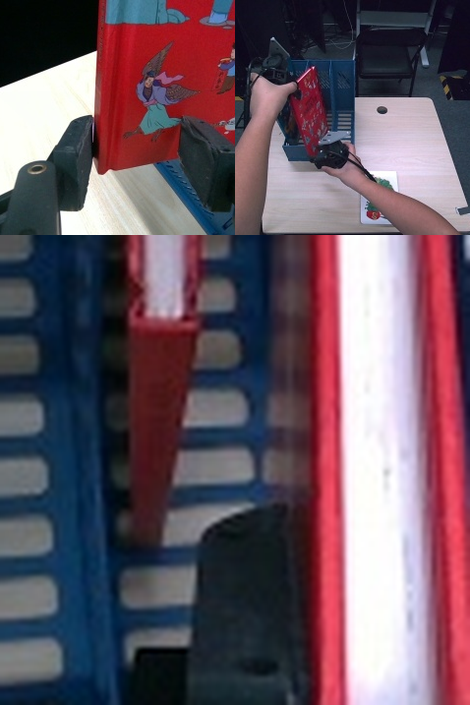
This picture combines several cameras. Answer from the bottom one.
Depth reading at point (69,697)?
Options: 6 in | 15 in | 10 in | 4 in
15 in
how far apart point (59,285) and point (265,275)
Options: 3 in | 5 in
3 in
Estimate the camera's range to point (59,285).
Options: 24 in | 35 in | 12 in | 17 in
17 in
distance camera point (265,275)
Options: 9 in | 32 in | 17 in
17 in
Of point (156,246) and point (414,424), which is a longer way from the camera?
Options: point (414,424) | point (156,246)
point (156,246)
